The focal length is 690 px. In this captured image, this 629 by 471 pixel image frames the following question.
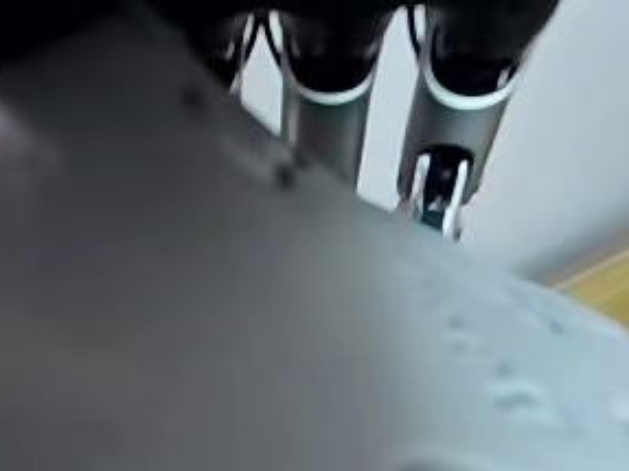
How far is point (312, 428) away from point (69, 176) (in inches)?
1.10

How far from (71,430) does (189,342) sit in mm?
12

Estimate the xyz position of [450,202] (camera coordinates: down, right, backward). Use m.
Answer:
(-0.005, 0.023, -0.132)

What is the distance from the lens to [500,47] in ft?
0.33

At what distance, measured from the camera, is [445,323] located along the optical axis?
0.228 feet

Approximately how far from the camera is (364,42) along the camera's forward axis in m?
0.11

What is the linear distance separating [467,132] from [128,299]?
0.09 meters

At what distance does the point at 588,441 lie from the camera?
7.1 cm

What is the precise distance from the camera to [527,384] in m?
0.07

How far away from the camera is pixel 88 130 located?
0.200ft

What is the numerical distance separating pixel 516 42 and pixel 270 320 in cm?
6.0

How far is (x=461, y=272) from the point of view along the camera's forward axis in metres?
0.08

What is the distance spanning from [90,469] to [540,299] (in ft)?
0.21

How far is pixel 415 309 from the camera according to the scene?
0.07m

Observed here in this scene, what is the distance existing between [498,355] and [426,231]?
17 mm

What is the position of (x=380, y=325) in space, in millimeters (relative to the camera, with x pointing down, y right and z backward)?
(8, 6, -63)

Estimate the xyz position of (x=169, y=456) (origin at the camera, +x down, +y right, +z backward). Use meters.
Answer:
(0.015, -0.010, -0.044)

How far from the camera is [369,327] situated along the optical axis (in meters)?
0.06
